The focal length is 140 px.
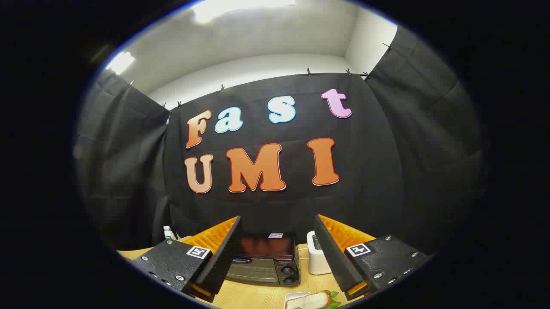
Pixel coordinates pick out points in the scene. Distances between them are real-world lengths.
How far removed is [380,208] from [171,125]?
1.811 meters

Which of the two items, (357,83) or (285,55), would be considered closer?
(357,83)

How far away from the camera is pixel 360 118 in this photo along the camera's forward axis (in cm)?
77.6

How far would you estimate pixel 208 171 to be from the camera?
85.1 cm

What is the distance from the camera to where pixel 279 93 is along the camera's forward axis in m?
0.929

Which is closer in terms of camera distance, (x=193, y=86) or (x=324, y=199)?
(x=324, y=199)

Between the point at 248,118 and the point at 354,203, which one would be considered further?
the point at 248,118

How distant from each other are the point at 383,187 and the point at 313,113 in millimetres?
693

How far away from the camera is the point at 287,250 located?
0.310 m

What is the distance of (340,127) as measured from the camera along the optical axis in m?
0.785

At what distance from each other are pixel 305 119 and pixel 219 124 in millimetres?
608

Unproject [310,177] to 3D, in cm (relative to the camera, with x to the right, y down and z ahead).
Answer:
(17.0, 10.6, 73.8)

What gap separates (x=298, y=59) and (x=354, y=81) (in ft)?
4.650

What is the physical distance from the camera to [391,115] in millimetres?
688

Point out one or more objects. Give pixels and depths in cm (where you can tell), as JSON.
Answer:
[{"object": "wooden table", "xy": [253, 298]}, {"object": "small bottle", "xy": [169, 233]}, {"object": "white appliance", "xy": [317, 253], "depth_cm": 31.1}, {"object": "small white tray", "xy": [292, 296]}]

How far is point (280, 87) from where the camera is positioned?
945 millimetres

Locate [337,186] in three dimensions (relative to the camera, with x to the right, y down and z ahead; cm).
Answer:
(31.2, 16.2, 70.3)

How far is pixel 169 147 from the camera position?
952 millimetres
